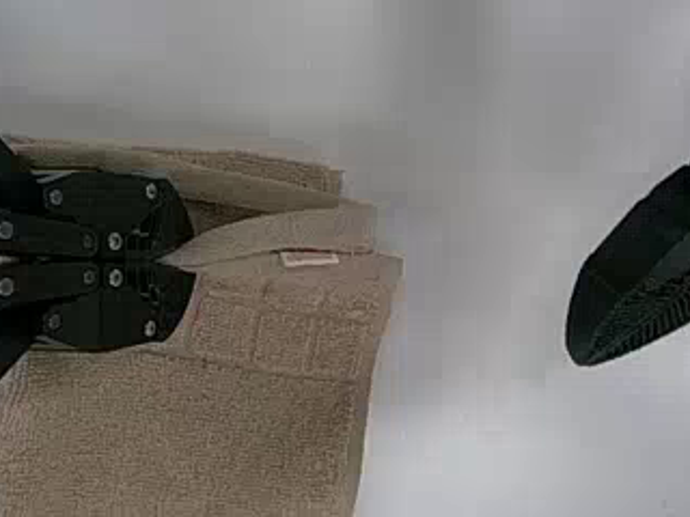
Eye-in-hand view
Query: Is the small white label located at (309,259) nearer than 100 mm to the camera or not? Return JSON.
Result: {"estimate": false}
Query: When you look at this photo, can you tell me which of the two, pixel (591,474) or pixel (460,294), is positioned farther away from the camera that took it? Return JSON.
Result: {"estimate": "pixel (591,474)"}
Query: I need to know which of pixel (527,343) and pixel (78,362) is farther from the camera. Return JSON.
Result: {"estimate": "pixel (527,343)"}
